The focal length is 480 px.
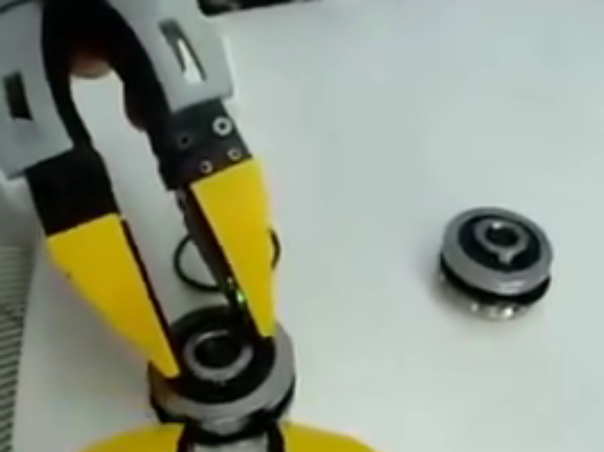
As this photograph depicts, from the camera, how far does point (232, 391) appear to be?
0.120 m

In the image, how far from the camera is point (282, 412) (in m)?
0.131

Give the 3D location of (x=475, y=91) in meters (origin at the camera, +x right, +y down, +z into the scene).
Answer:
(0.123, -0.090, 0.311)

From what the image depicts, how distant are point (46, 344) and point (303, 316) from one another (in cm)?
9.2

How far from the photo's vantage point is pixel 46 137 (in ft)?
0.381

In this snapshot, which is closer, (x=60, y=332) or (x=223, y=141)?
(x=223, y=141)

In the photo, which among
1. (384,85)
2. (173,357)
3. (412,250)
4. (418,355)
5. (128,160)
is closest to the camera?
(173,357)

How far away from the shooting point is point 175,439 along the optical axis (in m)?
0.099

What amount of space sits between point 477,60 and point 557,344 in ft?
0.947

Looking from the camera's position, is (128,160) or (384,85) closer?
(128,160)

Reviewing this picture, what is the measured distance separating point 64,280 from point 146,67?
0.323 ft

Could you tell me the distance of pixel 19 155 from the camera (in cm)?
11.3

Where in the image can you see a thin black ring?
(203, 264)

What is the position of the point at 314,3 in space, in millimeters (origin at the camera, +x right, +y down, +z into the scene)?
(22, -277, 560)

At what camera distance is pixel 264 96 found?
31.7 cm

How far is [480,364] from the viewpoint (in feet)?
0.469

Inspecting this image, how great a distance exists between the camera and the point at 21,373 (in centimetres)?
14.1

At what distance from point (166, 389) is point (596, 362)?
137 mm
